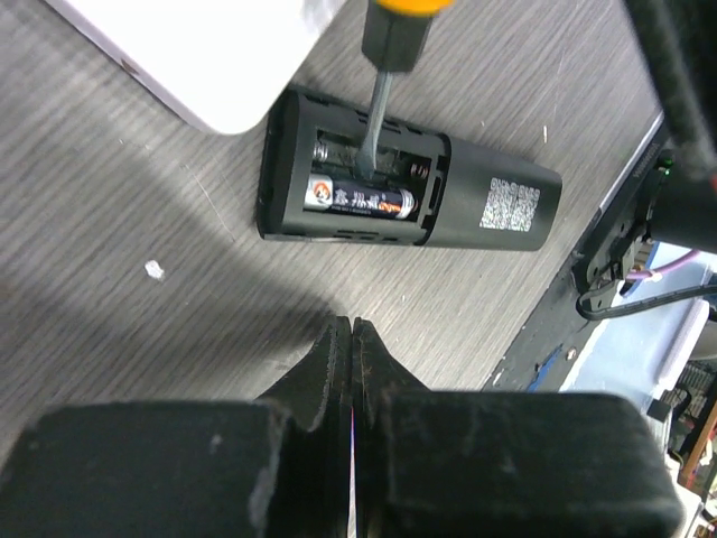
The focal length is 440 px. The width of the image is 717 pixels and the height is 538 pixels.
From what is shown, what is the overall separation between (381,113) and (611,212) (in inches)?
9.77

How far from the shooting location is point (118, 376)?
0.351 feet

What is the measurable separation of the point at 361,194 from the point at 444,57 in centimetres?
6.2

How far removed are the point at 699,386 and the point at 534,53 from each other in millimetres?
3395

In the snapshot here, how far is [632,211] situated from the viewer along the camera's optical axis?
0.305 metres

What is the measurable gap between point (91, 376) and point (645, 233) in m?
0.353

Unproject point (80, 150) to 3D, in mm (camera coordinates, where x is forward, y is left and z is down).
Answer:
(88, 56, -24)

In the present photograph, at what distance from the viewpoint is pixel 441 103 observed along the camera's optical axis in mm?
155

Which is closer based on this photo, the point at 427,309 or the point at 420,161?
the point at 420,161

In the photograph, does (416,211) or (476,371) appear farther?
(476,371)

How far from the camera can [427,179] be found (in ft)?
0.467

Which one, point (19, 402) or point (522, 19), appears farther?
point (522, 19)

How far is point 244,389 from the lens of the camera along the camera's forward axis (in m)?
0.135

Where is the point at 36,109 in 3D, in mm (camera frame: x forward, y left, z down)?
(81, 61, -30)

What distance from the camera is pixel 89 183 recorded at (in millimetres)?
91

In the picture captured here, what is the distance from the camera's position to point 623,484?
30 millimetres

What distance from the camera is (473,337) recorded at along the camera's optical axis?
8.82 inches

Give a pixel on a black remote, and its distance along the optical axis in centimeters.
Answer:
(403, 191), 14.0 centimeters
